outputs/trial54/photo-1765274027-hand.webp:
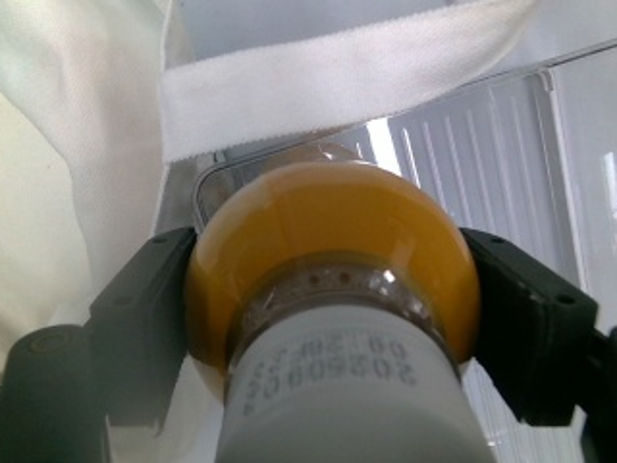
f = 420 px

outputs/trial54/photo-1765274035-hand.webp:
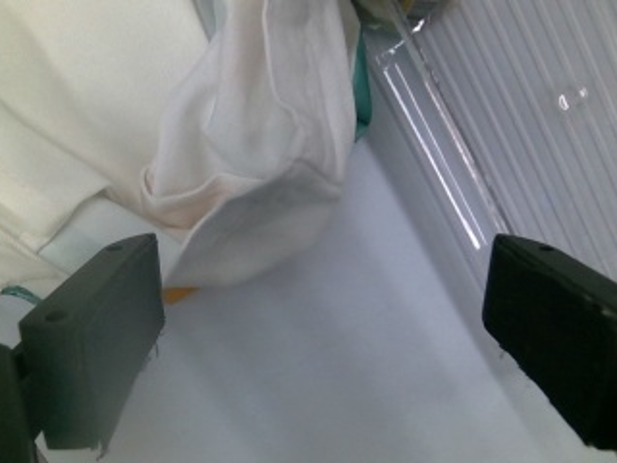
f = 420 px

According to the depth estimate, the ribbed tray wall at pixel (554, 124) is 214 mm from the camera.
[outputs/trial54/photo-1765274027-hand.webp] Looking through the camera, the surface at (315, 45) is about 107 mm away.
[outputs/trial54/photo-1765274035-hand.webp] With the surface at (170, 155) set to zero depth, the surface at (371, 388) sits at 75 mm.
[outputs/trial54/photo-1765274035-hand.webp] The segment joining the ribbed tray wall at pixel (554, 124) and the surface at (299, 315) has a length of 163 mm.
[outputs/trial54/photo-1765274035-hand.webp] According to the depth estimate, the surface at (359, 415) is 247 mm from the camera.
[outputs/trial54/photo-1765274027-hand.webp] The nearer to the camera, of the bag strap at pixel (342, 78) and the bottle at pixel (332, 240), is the bottle.
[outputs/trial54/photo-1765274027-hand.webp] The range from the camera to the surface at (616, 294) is 224 mm.
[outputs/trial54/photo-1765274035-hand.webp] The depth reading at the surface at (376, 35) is 204 mm.
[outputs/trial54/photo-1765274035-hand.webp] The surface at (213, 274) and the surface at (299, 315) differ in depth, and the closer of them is the surface at (213, 274).
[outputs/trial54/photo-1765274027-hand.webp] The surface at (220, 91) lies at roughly 108 mm from the camera.
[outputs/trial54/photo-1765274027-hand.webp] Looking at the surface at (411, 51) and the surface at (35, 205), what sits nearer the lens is the surface at (411, 51).
